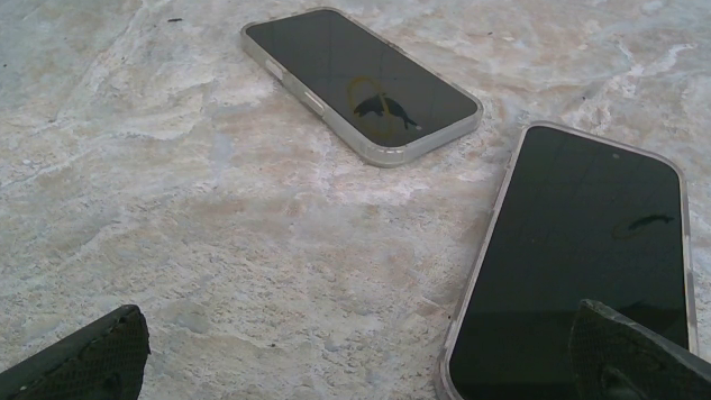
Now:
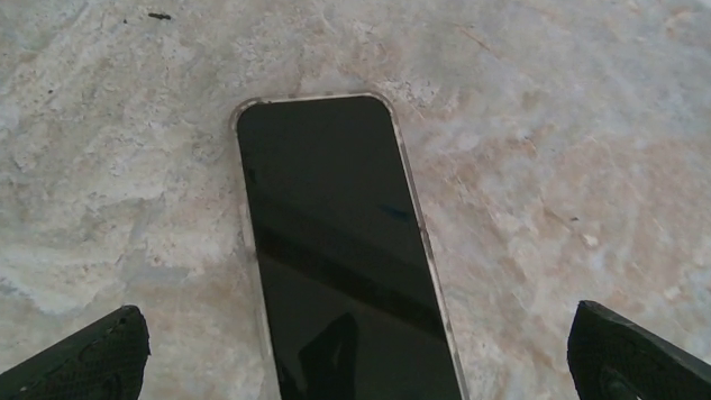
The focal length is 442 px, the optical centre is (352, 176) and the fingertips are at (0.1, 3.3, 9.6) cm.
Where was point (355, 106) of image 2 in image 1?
[314, 14]
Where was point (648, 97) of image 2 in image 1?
out of view
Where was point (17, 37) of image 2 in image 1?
[93, 45]
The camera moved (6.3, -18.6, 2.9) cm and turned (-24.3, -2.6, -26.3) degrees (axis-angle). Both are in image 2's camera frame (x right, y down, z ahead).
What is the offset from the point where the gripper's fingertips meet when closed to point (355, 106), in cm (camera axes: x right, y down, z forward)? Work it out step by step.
In image 1: (314, 14)
Lens distortion: small
Without the rotation = (314, 14) rotated by (24.3, 2.6, 26.3) degrees = (476, -245)
Shift in y = -245 - 106 = -351 px
Pixels from centre = -245 - 176 = -421 px
Depth = (focal length × move down - pixels from centre × move ahead) / shift = (442 × (-18.6) - (-421) × 2.9) / (-351) = (-8221.2 - (-1220.9)) / (-351) = -7000.3 / (-351) = 19.9 cm
Right of the camera = (x - centre x) × depth / focal length = (355 - 352) × 19.9 / 442 = 0.1 cm
Down from the camera = (y - centre y) × depth / focal length = (106 - 176) × 19.9 / 442 = -3.2 cm
From the fingertips = (right, down, depth) - fingertips = (0.1, -3.2, 19.9) - (0.1, 3.3, 9.6) = (0.0, -6.5, 10.3) cm
If I closed now, would that point be between the fingertips? no
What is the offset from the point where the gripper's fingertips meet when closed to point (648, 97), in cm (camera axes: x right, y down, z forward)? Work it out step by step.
In image 1: out of view, so can't triangulate
Depth ≈ 26.5 cm
Right of the camera ≈ 18.0 cm
Down from the camera ≈ -4.8 cm
From the fingertips = (right, down, depth) - fingertips = (18.0, -4.8, 26.5) - (0.1, 3.3, 9.6) = (17.9, -8.1, 16.9) cm
If I closed now, would that point be between the fingertips? no
